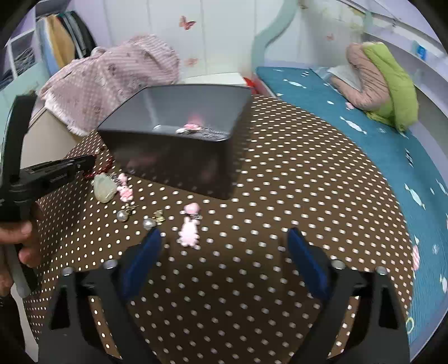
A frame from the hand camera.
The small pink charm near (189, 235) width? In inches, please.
My estimate is 0.6 inches.

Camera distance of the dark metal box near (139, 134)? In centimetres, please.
Roughly 11.9 centimetres.

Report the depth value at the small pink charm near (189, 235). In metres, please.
About 0.131 metres.

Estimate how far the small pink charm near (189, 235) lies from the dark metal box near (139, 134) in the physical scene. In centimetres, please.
About 8.9 centimetres apart.

